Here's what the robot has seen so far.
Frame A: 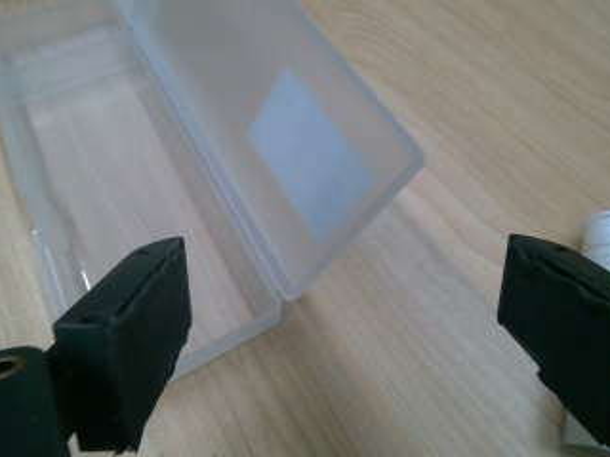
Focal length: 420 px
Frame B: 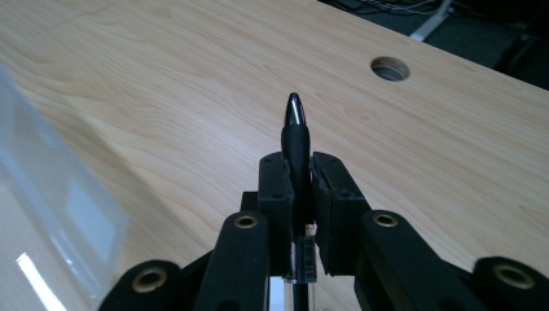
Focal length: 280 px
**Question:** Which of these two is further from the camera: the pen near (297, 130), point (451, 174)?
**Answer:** point (451, 174)

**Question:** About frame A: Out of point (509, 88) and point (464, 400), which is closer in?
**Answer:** point (464, 400)

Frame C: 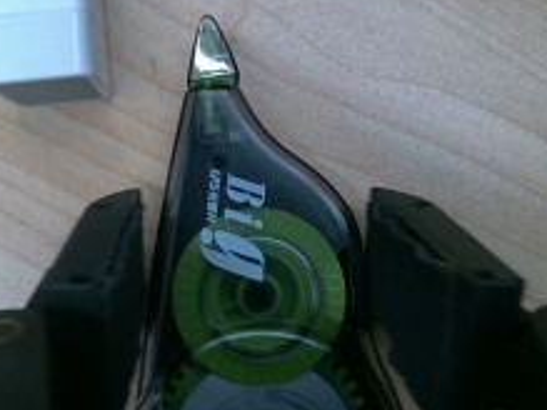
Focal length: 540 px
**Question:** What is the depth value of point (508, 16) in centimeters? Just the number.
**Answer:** 12.1

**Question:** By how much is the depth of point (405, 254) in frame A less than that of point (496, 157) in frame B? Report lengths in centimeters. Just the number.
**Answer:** 10.4

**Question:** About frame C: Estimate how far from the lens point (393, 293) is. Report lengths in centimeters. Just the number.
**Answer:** 8.4

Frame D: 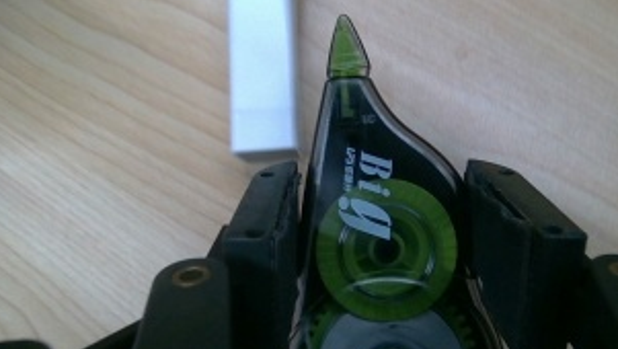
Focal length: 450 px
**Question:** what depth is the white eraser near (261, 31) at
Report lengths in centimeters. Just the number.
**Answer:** 13.1

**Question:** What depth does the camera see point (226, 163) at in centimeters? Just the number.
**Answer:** 14.6

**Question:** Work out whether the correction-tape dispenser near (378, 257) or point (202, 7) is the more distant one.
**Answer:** point (202, 7)

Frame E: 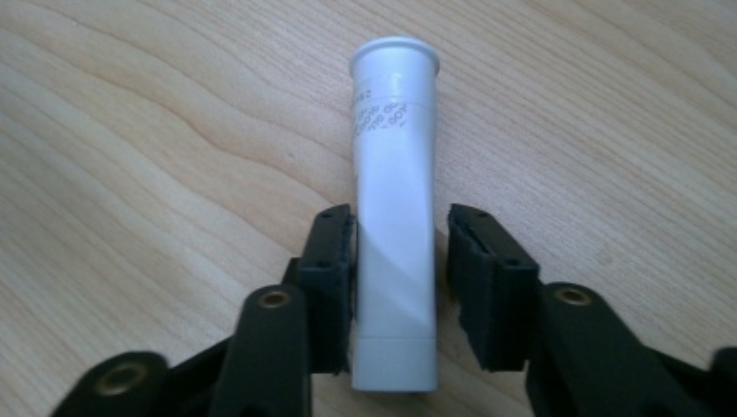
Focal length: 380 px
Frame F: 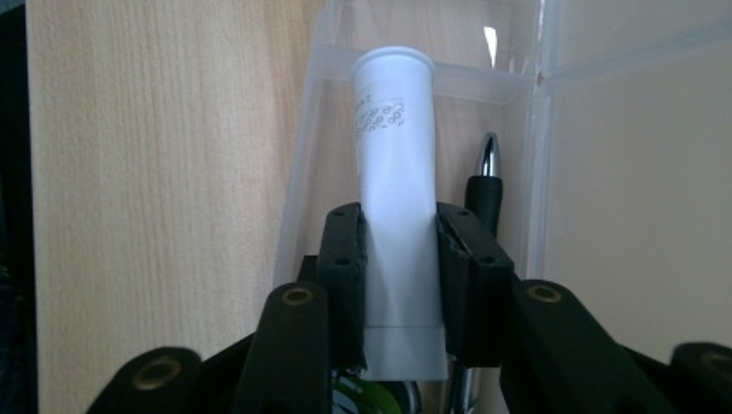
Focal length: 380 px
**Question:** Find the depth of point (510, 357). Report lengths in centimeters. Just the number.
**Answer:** 7.1

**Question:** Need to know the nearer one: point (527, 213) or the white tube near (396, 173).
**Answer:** white tube near (396, 173)

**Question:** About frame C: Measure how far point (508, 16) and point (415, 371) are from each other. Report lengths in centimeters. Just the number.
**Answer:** 8.1

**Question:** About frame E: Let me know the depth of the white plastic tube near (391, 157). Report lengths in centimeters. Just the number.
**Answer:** 9.6

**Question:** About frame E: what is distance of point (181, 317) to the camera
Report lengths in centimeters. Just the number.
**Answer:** 10.8

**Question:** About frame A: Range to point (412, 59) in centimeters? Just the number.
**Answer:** 23.1

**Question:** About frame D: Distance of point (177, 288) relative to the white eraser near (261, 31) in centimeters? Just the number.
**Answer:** 8.7

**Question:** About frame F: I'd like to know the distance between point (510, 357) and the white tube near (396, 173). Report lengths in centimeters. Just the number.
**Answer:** 4.8

